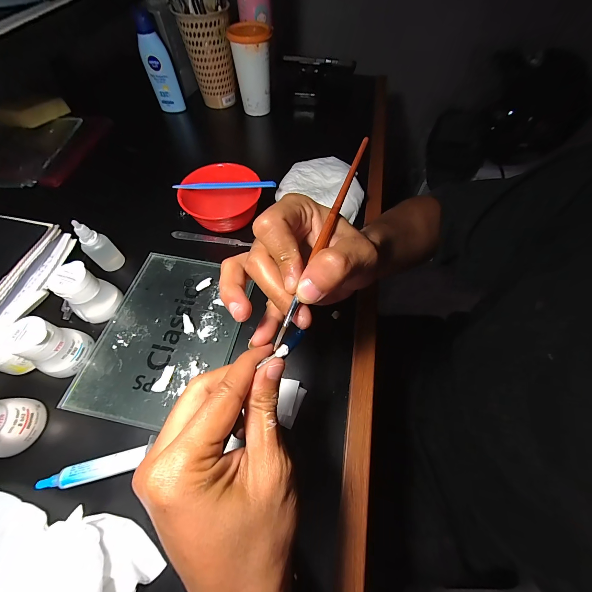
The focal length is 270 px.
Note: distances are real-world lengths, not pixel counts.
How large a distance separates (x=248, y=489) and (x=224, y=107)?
2.224 ft

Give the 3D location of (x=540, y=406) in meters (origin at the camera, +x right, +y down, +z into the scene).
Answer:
(0.201, 0.091, 0.219)

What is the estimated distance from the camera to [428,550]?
1.325 ft

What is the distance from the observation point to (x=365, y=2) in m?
0.62

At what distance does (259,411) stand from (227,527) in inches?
2.04

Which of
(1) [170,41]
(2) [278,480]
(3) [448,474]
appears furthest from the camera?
(1) [170,41]

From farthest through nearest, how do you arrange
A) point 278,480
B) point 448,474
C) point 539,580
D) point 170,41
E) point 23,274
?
point 170,41
point 448,474
point 23,274
point 539,580
point 278,480

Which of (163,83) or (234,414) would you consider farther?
(163,83)

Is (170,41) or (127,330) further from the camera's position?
(170,41)

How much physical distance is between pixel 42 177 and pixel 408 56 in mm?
1044

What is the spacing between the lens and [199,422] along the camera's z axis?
13.4cm

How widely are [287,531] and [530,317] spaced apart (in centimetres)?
26.3

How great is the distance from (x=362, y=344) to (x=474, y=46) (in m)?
0.93

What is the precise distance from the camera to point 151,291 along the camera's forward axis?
0.34m

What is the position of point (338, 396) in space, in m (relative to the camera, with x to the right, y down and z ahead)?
(0.044, 0.104, 0.276)

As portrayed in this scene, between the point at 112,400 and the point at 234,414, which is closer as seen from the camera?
the point at 234,414

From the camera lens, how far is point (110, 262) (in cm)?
35.6

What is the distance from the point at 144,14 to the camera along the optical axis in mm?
440

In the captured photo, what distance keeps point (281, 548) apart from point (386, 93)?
980mm

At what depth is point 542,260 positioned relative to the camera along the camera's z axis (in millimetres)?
239

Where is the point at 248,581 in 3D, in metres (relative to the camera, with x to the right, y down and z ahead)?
(-0.021, 0.127, 0.119)

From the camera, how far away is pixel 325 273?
15.1 cm

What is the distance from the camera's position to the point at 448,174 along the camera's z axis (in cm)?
90.9
